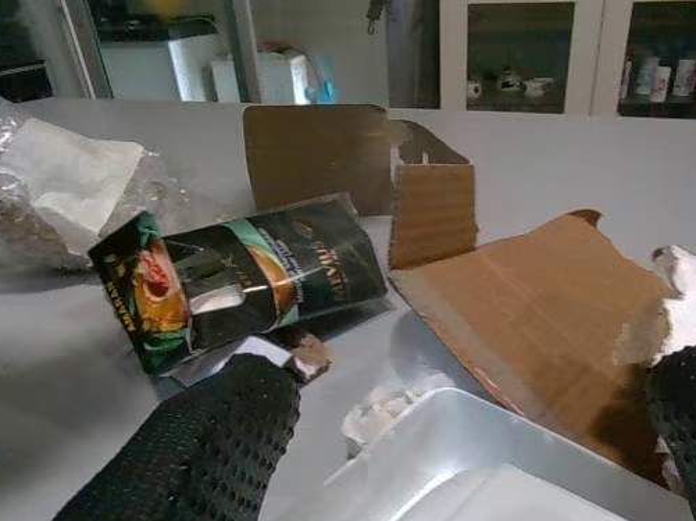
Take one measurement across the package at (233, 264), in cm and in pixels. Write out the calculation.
True size ≈ 9.3 cm
Edges: (114, 307), (356, 221)
Apparent size = sqrt((356 - 114)^2 + (307 - 221)^2) = 257 px
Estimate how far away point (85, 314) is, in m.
0.24
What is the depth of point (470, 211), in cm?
18.1
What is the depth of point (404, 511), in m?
0.12
